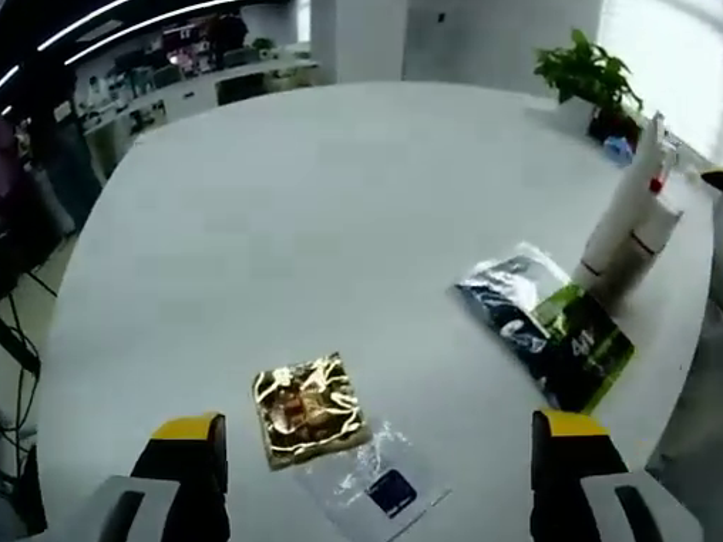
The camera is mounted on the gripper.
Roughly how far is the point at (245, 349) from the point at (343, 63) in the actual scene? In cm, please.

The direct distance between the point at (245, 349) and the point at (343, 63) works out to 264.9 cm.

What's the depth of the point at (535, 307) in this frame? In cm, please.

Along the camera's viewing axis, the point at (535, 307) is 21.9 cm out.

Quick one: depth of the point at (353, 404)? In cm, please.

As far as I can tell, the point at (353, 404) is 17.0 cm from the camera.

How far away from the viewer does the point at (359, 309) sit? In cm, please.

The point at (359, 309) sits 22.3 cm from the camera.

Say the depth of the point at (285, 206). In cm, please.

From the viewpoint of this photo, the point at (285, 206) is 32.4 cm away.

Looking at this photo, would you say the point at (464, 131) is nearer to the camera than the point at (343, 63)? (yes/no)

yes

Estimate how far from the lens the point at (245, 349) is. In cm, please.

The range from the camera to the point at (245, 349) is 19.7 cm.

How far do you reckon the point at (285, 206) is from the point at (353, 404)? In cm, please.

A string stretched from the point at (285, 206) to the point at (353, 404) would measure 23.1 cm.

